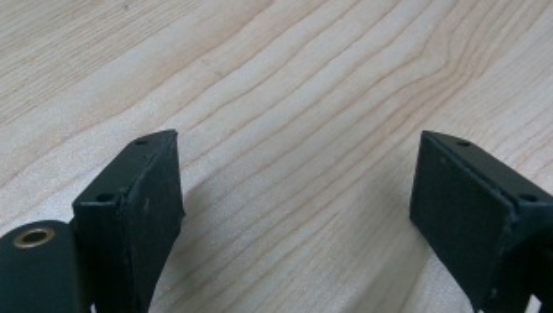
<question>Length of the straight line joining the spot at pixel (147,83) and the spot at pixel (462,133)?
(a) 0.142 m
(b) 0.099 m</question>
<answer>(b)</answer>
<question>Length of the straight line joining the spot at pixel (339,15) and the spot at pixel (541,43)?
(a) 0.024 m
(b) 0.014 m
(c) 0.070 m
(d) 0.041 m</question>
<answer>(c)</answer>
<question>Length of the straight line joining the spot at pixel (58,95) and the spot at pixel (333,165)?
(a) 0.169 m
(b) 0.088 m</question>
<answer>(b)</answer>
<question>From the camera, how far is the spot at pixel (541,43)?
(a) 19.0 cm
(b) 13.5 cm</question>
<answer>(b)</answer>
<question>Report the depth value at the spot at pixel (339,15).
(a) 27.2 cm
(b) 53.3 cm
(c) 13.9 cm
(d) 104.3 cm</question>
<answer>(c)</answer>
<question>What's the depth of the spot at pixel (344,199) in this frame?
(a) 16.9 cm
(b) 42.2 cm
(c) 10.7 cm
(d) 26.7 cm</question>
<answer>(c)</answer>
